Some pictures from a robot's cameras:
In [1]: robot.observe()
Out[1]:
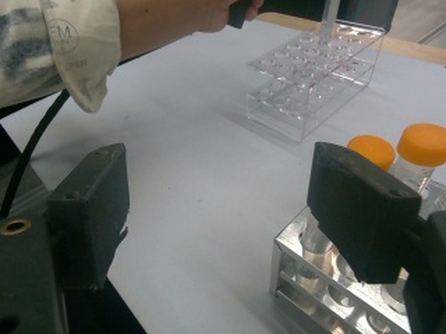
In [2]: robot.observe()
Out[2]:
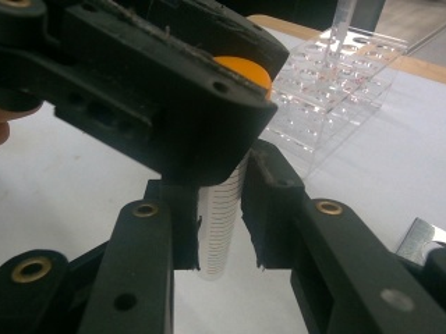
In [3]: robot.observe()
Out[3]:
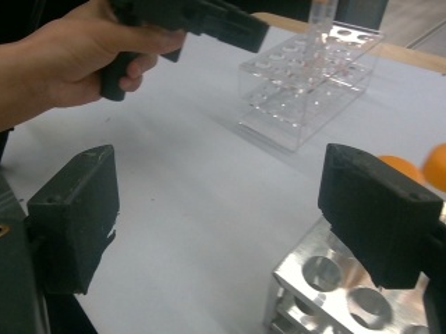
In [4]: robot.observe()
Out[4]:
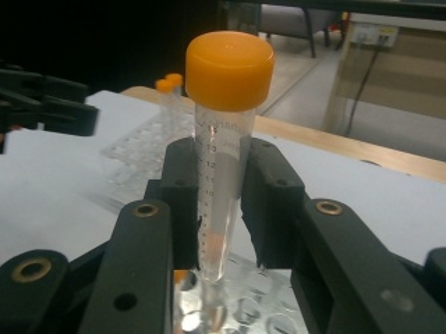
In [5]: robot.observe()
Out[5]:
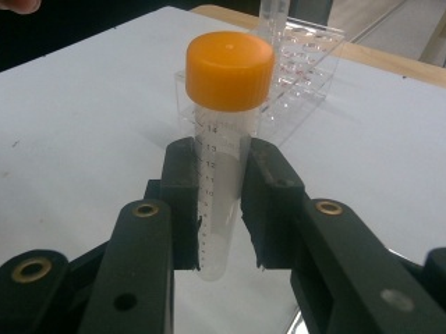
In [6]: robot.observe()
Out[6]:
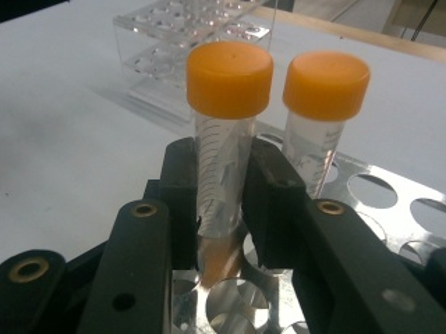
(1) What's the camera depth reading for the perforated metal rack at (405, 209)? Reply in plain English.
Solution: Looks like 12.1 cm.
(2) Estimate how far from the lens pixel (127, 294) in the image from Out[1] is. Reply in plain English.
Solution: Looks like 23.1 cm.
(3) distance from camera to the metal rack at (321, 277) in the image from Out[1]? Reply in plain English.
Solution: It's roughly 16.7 cm from the lens.
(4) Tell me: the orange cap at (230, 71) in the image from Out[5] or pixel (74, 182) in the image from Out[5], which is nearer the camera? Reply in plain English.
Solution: The orange cap at (230, 71) in the image from Out[5].
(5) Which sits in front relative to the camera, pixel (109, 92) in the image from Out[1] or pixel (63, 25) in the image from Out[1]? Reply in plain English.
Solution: The closer one is pixel (63, 25) in the image from Out[1].
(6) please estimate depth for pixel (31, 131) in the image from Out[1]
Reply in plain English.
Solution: Pixel (31, 131) in the image from Out[1] sits about 39.4 cm away.
